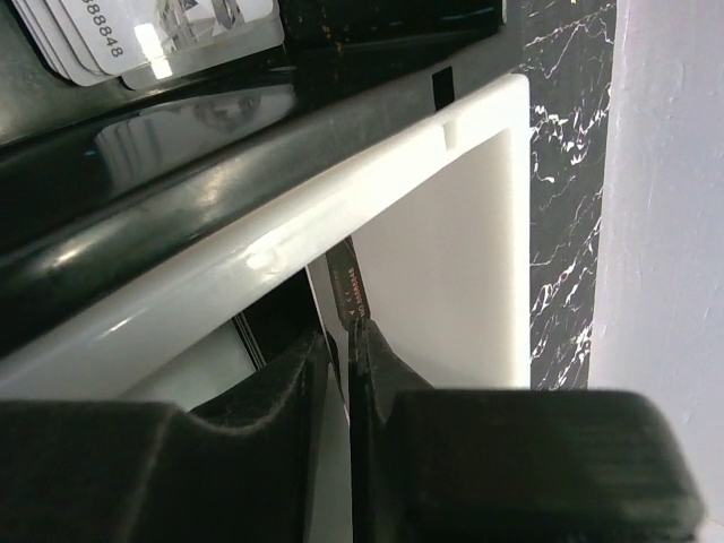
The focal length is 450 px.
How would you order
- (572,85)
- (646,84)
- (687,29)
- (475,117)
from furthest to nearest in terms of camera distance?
(646,84), (687,29), (572,85), (475,117)

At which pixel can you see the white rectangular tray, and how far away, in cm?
[476,225], 12.7 cm

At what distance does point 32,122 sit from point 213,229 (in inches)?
2.94

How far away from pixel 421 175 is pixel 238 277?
1.71 inches

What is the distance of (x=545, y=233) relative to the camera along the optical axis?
351 millimetres

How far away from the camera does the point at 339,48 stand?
0.126 meters

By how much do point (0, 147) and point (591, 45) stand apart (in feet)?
1.217

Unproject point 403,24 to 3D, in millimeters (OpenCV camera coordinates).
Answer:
(10, -65, 114)

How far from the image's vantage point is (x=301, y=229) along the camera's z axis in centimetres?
7.0

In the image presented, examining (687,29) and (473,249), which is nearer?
(473,249)

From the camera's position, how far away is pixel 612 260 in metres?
0.491

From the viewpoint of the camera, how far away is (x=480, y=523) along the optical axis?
0.029 m

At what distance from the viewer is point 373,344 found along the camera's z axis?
0.113m

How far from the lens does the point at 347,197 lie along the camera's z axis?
75 mm

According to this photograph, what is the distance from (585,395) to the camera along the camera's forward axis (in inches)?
1.33

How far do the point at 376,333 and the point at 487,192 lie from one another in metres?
0.049

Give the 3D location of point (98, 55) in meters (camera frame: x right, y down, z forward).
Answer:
(-0.060, -0.050, 0.101)

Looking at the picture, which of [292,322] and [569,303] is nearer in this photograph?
[292,322]

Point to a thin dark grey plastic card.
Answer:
(346,282)
